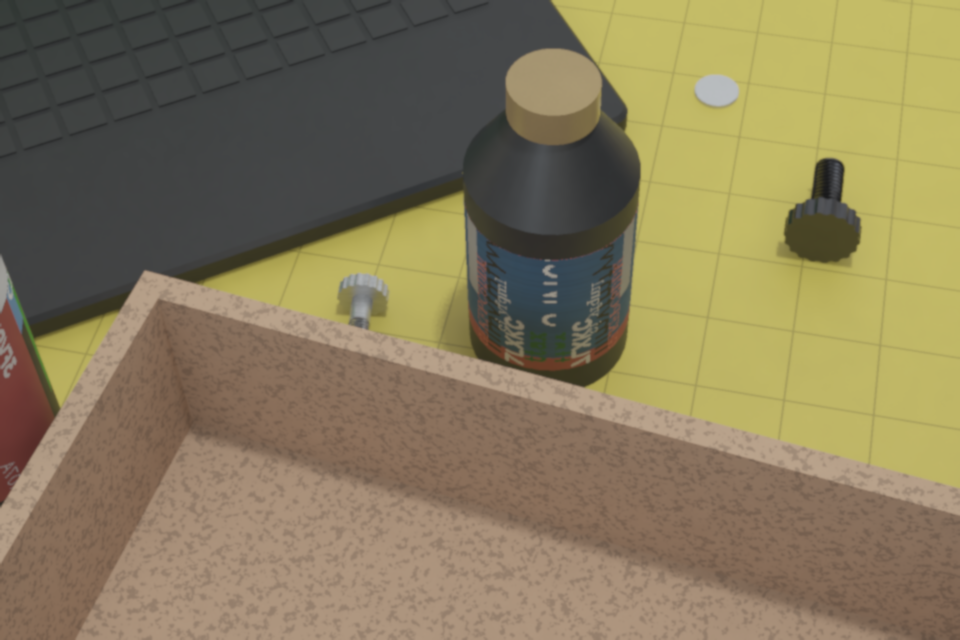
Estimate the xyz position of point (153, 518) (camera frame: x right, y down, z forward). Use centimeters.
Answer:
(-11.3, 6.8, 56.3)

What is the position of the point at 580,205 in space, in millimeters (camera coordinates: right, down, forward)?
(32, -37, 523)

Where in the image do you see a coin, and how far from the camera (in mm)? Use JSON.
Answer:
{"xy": [716, 91], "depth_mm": 687}

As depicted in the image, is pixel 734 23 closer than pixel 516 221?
No

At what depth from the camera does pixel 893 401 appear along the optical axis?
1.938 ft

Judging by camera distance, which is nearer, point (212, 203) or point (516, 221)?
point (516, 221)

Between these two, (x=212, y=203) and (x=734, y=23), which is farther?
(x=734, y=23)

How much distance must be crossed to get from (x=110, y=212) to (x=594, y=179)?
0.704ft

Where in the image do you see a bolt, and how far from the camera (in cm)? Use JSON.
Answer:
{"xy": [362, 298], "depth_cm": 60.8}

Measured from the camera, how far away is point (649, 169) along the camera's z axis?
2.175 ft

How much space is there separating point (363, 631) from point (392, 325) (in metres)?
0.129

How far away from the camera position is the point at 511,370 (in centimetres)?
51.0

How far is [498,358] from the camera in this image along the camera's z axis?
590 millimetres

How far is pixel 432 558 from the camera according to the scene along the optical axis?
0.552 metres

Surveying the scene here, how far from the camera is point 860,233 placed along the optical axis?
0.619 m

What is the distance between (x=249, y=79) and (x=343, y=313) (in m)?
0.124

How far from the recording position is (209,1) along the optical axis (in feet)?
2.335

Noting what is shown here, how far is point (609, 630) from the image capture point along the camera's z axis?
1.751 feet

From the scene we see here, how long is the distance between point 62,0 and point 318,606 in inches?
12.54
